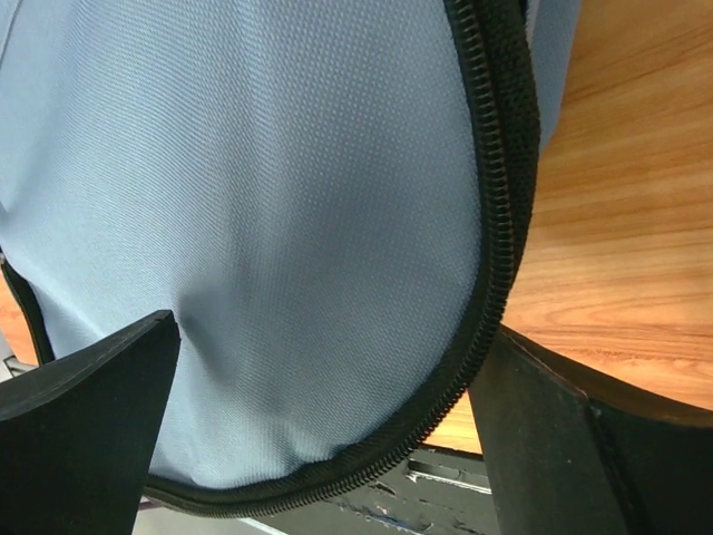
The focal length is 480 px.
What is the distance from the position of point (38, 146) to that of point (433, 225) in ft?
0.495

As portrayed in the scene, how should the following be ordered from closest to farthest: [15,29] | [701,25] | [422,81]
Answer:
[422,81]
[701,25]
[15,29]

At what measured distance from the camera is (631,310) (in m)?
0.168

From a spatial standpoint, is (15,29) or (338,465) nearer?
(338,465)

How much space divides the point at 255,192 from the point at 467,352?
0.195ft

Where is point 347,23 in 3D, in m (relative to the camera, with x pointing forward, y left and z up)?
(0.088, 0.002, 0.045)

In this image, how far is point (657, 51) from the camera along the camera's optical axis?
0.443 feet

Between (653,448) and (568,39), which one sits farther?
(568,39)

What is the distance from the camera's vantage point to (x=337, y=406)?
12.2cm

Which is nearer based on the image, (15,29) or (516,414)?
(516,414)

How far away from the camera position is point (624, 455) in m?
0.070

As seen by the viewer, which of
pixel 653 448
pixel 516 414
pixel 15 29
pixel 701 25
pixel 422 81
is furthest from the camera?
pixel 15 29

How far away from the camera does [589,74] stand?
0.476 ft

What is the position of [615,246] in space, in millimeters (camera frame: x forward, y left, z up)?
(162, -84, 7)

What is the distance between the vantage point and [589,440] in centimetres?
7.9

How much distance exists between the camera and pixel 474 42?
0.080 meters

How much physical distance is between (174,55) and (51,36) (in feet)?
0.195

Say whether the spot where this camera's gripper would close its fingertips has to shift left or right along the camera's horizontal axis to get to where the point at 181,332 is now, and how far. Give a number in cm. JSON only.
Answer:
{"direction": "left", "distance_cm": 3.6}

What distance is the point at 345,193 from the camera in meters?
0.100

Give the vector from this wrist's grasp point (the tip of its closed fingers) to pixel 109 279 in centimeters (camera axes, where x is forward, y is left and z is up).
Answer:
(1.3, 6.9, 1.3)

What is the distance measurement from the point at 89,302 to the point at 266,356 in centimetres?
9.4

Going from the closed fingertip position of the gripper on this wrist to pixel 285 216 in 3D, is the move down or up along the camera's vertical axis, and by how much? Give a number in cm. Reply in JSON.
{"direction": "up", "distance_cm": 2.9}

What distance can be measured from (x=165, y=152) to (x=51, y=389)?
6.7cm

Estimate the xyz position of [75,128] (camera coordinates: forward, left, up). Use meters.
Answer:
(0.144, 0.089, 0.044)

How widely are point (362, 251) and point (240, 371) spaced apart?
56 mm

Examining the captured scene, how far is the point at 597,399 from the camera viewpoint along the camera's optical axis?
81mm

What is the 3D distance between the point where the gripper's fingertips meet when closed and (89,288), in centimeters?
8.7
